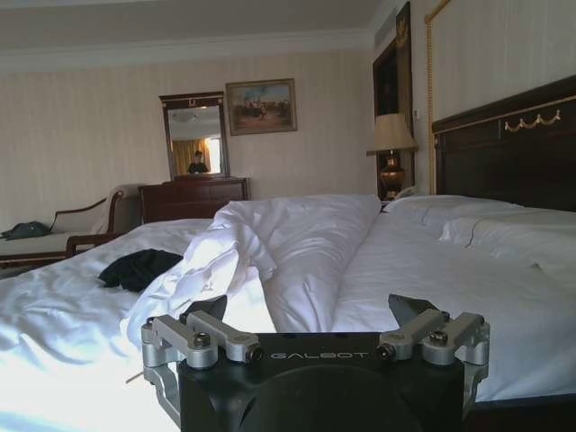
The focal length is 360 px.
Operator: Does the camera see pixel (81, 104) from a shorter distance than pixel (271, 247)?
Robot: No.
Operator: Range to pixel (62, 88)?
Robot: About 4.11 metres.
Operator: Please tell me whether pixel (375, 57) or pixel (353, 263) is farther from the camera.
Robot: Pixel (375, 57).
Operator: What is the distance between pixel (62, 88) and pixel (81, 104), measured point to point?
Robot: About 0.28 metres.
